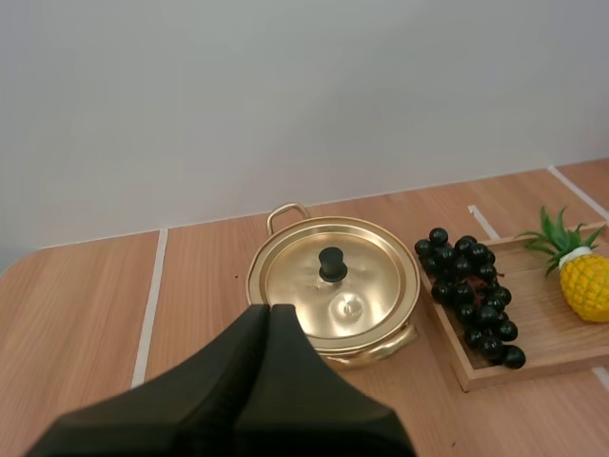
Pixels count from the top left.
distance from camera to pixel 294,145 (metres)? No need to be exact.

0.49

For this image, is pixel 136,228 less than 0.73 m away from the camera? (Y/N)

Y

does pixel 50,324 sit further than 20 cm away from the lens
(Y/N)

Y

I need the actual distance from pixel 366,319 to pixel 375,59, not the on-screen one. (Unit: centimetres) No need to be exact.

30

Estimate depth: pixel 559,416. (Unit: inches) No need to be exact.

13

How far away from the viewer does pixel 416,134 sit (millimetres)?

511

